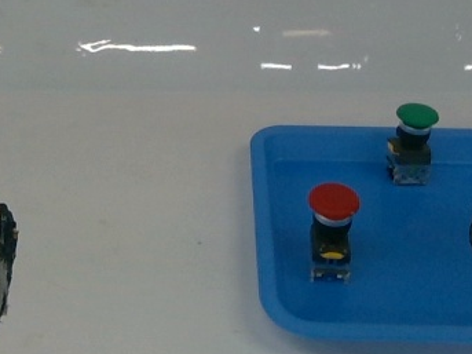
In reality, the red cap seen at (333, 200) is 3.7 centimeters wide.
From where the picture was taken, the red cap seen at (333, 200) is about 41.3 centimeters away.
